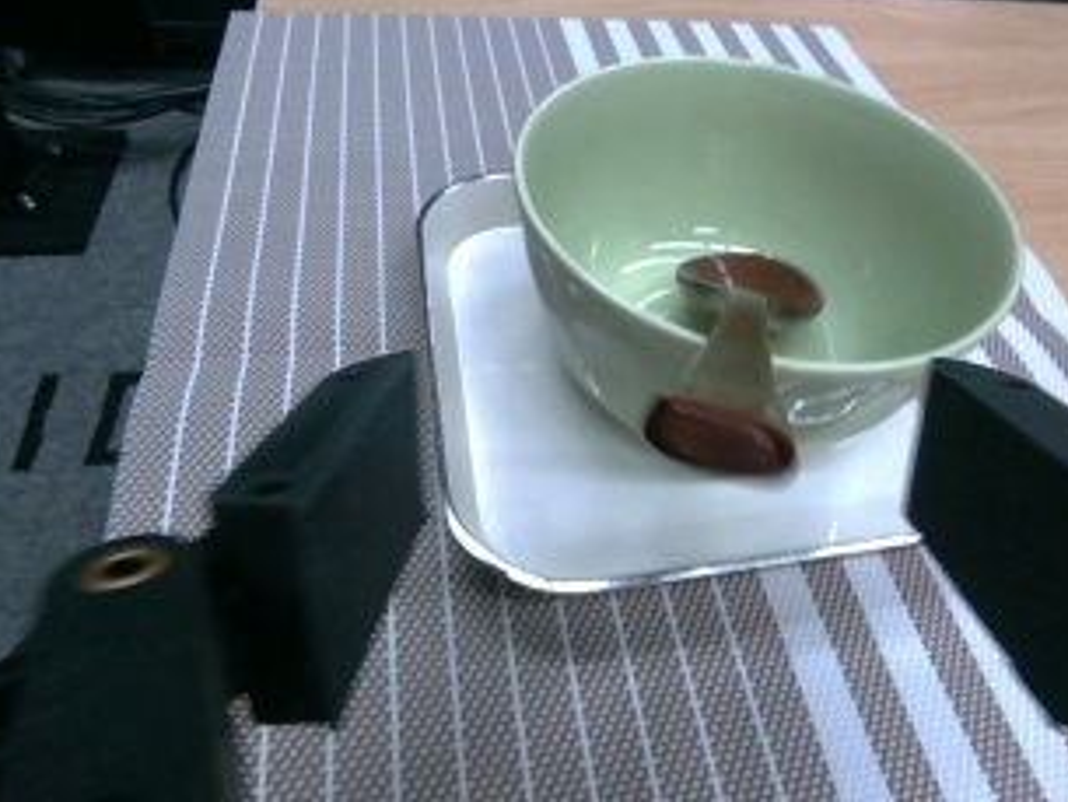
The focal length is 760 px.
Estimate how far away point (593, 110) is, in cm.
20.5
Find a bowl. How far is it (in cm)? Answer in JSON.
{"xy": [688, 155], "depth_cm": 22.7}
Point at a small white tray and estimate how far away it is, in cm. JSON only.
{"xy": [576, 513], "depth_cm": 19.2}
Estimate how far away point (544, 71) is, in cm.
34.5
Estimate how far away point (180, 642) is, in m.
0.056
